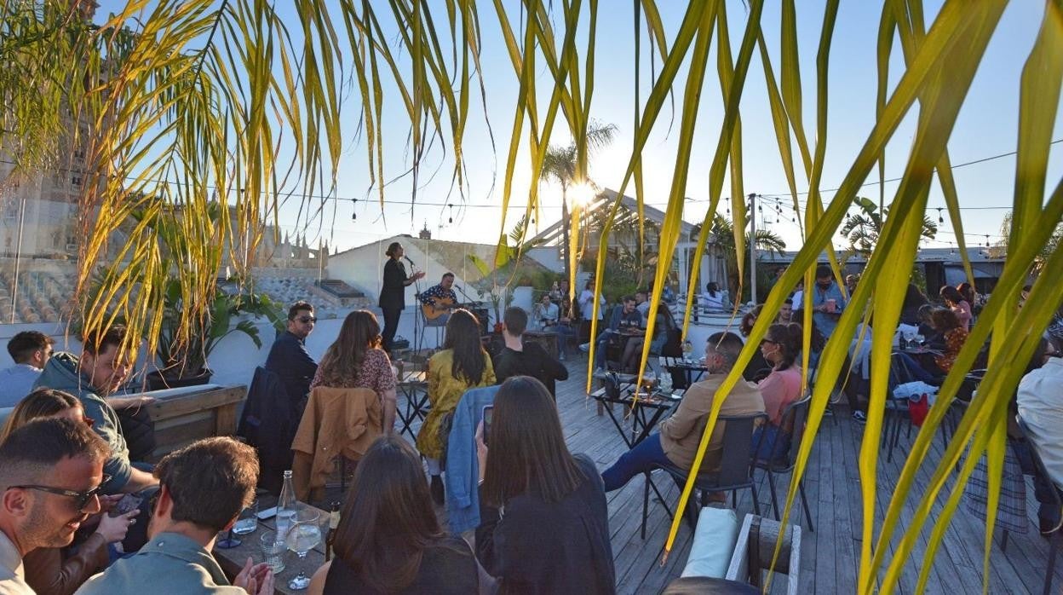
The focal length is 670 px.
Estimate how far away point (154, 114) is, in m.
1.745
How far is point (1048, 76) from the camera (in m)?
0.937
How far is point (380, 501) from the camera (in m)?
2.530
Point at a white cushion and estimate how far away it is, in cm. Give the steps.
Pixel: (712, 543)
Edge pixels: (701, 576), (724, 509)
Span in pixels = √((724 - 701)² + (576 - 509)²) = 71 px
Actual span ≈ 27.3 cm
Distance from the camera = focal length · actual span / span in pixels = 670 · 27.3 / 71 = 257.6 cm
